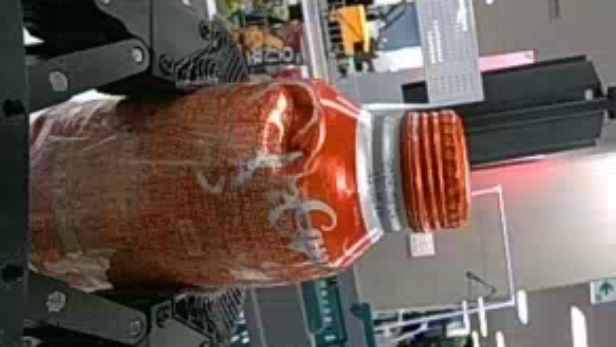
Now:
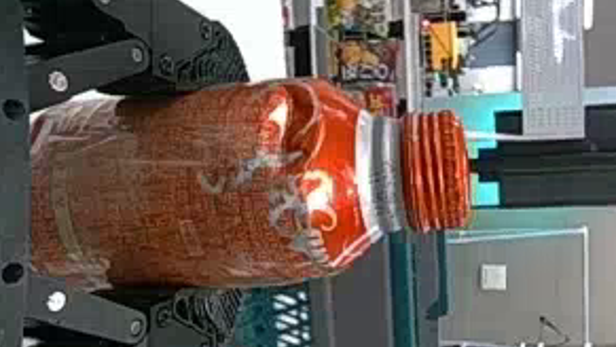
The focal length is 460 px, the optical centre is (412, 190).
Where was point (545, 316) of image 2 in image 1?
[470, 271]
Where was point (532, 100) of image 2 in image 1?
[433, 71]
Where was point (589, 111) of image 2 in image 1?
[485, 76]
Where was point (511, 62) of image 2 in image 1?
[419, 41]
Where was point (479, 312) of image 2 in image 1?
[413, 279]
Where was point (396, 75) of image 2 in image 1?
[302, 56]
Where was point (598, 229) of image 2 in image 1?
[510, 185]
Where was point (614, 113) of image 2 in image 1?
[508, 75]
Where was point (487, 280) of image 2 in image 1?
[416, 248]
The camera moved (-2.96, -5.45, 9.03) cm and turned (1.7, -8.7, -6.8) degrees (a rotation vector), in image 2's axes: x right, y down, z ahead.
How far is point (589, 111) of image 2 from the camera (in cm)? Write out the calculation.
Same point in image 1: (485, 76)
Lens distortion: small
With the camera's turn undone = (485, 76) rotated by (-1.7, 8.7, 6.8) degrees = (571, 100)
Shift in x = 571 - 589 = -18 px
Pixels from centre = 571 - 412 = 159 px
Depth = (focal length · move right - pixels from centre · move ahead) / shift = (460 · (-2.96) - 159 · 9.03) / (-18) = (-1361.6 - 1435.77) / (-18) = -2797.37 / (-18) = 155.4 cm
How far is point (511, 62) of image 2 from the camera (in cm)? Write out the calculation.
Same point in image 1: (419, 41)
Lens distortion: small
With the camera's turn undone = (419, 41) rotated by (-1.7, 8.7, 6.8) degrees = (506, 60)
Shift in x = 506 - 511 = -5 px, too small to triangulate
Depth ≈ 885.4 cm
